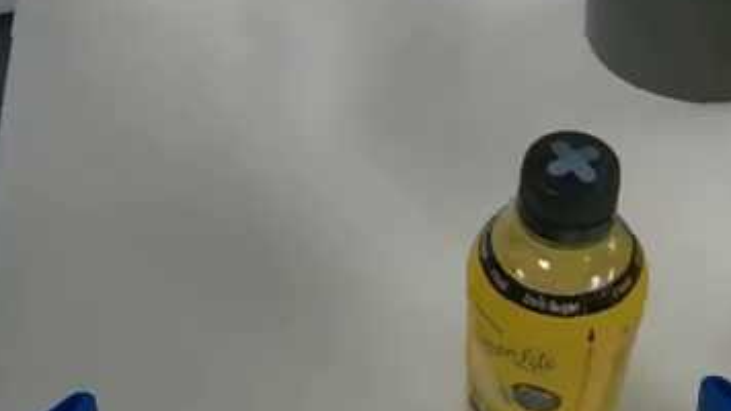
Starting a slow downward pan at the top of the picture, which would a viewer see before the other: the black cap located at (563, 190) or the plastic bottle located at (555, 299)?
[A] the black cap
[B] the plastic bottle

[A]

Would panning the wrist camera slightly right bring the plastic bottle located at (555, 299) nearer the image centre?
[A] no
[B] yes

[B]

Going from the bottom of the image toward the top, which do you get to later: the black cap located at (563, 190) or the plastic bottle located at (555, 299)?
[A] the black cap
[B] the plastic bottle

[A]

